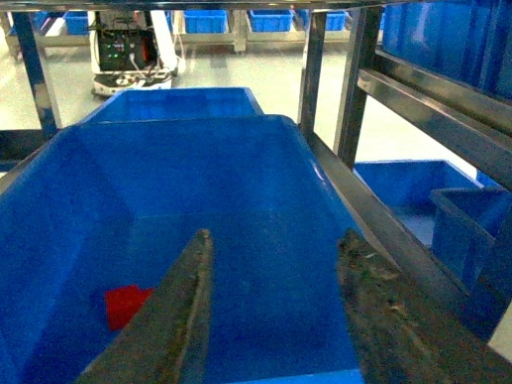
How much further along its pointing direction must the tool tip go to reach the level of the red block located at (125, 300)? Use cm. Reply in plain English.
Projected onto the approach axis, the distance from the fingertips to the red block located at (125, 300) comes to 23 cm.

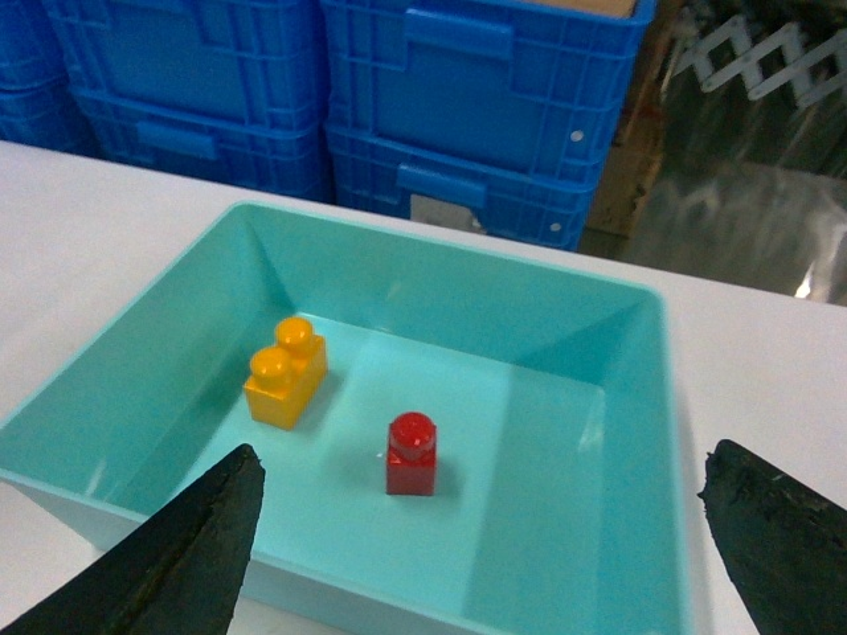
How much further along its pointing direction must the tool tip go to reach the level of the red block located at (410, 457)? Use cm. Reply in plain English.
Projected onto the approach axis, the distance from the fingertips to the red block located at (410, 457) comes to 16 cm.

